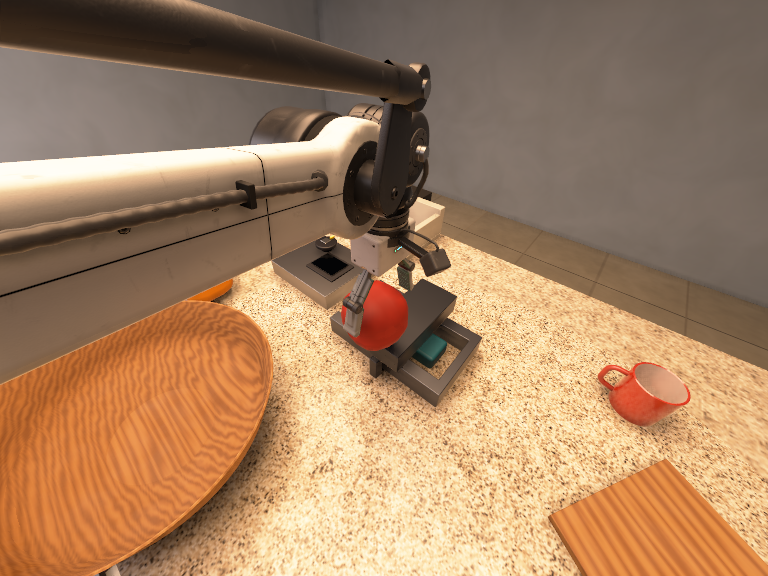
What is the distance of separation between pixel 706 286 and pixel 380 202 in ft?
11.240

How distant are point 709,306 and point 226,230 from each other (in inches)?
129.96

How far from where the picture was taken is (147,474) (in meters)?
0.490

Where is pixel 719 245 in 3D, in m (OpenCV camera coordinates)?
(2.550, -0.323, 2.228)

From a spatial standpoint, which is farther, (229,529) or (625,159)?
(625,159)

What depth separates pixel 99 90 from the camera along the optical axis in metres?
2.374

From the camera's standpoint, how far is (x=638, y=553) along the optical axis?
42.8 cm

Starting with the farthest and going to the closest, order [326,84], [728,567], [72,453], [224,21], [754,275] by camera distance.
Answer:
[754,275] → [72,453] → [728,567] → [326,84] → [224,21]

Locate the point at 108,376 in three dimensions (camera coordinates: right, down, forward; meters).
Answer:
(-0.550, 0.177, 0.585)

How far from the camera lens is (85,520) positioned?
428 millimetres

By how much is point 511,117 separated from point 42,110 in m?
3.769

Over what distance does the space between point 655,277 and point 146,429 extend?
336.8cm

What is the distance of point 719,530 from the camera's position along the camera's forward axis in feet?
1.480

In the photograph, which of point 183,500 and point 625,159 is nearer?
point 183,500

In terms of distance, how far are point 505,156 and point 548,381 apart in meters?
2.813

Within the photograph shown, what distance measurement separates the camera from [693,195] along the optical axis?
85.94 inches

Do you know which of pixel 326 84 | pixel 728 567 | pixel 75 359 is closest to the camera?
pixel 326 84

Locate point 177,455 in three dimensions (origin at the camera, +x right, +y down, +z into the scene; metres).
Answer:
(-0.362, 0.293, 0.513)

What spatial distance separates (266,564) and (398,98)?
1.932 feet

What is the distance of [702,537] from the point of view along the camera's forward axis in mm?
444

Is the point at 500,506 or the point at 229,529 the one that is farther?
the point at 500,506

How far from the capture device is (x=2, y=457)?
0.450 metres

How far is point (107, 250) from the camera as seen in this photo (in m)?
0.104
